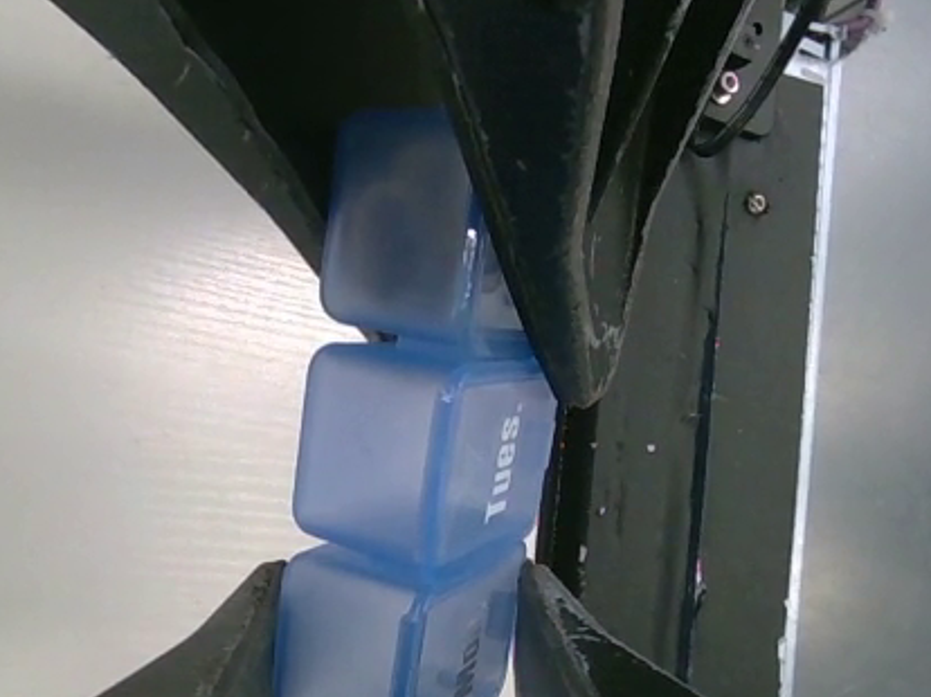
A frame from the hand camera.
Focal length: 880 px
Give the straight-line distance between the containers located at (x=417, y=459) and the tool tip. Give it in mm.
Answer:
I estimate 47 mm.
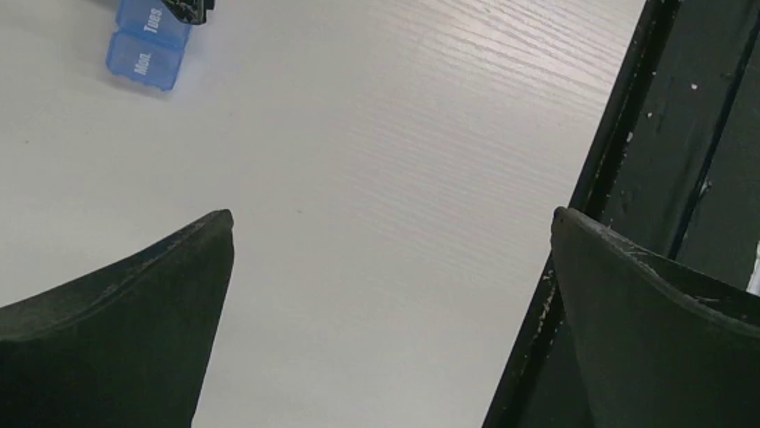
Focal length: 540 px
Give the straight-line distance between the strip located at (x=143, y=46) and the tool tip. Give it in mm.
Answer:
I estimate 246 mm.
